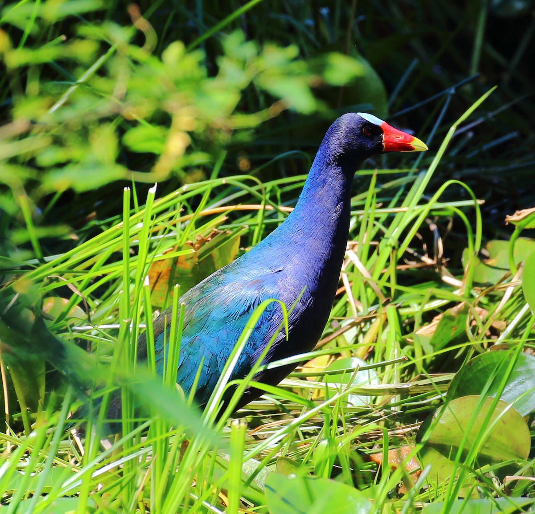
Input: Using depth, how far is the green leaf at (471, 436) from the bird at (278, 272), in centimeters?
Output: 19.3 centimeters
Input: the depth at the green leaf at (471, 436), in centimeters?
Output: 66.9 centimeters
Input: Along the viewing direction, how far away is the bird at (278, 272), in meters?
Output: 0.720 meters
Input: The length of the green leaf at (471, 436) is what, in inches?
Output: 3.2 inches
